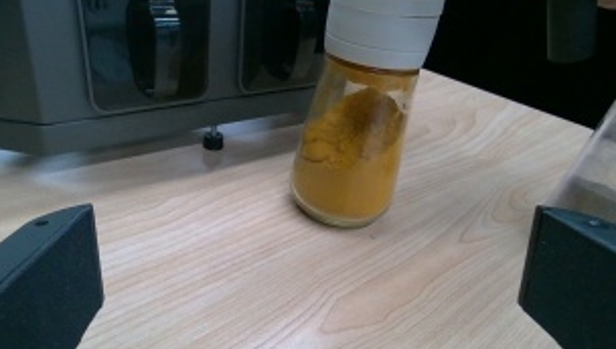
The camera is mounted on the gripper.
Find the real distance, not the image one, between the point at [365, 96] and the point at [503, 305].

I'd say 0.133 meters.

Tell me which of the point at [39, 151] and the point at [9, 254] is more distant from the lens.

the point at [39, 151]

Give an estimate of the distance between the point at [199, 228] and the point at [39, 151].

Approximately 0.114 meters.

How far does the point at [159, 230] lie from the point of view of this shot?

It's 0.247 meters away.

From this vantage point, how far off is the point at [503, 305]?

Close to 0.239 meters.

camera to the point at [199, 228] distance pls

I'd say 0.255 meters.

Can you tell how far the point at [365, 96] is from the camera?

It's about 0.244 meters away.

How far is the point at [78, 126] from me, looking through this camera?

It's about 0.268 meters away.

